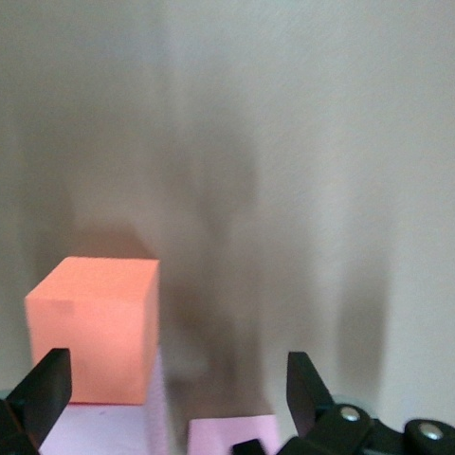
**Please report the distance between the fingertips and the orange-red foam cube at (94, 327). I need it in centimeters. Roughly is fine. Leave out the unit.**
5

